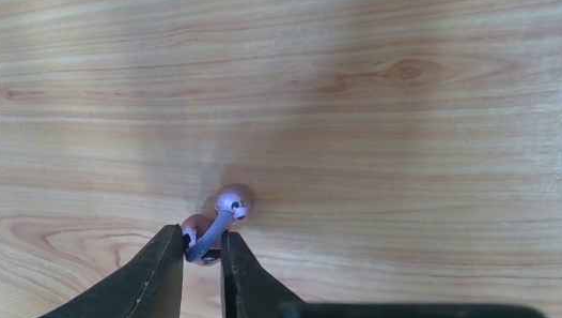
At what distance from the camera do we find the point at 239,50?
5.24 inches

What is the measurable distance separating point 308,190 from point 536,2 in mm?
73

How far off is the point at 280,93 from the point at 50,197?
114mm

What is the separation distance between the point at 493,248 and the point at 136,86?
4.62 inches

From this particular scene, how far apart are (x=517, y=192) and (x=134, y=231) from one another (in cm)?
13.0

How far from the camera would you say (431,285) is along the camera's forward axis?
143mm

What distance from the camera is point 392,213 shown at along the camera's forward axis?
0.14 meters

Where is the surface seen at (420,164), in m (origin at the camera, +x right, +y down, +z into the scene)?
(0.037, 0.002, 0.130)

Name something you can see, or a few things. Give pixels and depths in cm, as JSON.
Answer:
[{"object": "loose earbud", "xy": [230, 207], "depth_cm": 15.0}]

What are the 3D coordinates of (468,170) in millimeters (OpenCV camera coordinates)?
(48, 3, 127)

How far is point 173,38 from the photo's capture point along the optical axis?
13.8cm

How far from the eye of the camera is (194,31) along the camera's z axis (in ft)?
0.44

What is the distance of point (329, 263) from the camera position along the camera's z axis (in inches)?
5.97

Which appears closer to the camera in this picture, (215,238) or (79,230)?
(215,238)

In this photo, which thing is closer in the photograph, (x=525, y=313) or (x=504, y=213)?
(x=525, y=313)

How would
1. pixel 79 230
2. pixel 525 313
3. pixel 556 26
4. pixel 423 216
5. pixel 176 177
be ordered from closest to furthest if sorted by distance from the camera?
pixel 525 313 < pixel 556 26 < pixel 423 216 < pixel 176 177 < pixel 79 230

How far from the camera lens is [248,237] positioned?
15.8cm

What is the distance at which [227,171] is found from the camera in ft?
0.49
